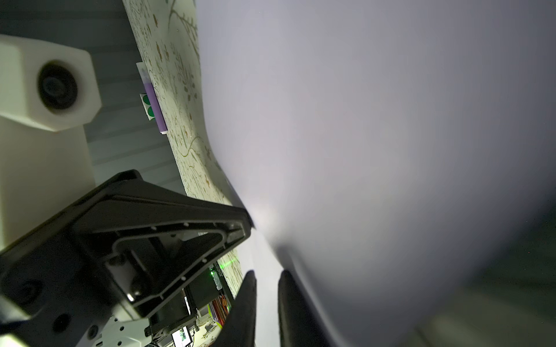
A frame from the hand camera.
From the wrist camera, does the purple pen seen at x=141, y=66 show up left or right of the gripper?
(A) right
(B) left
B
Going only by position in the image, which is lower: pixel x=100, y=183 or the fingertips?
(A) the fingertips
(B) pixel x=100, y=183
A
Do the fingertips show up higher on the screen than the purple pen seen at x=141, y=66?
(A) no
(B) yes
A
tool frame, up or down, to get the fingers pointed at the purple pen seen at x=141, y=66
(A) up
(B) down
A
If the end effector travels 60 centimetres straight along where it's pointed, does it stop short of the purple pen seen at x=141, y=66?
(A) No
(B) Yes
A
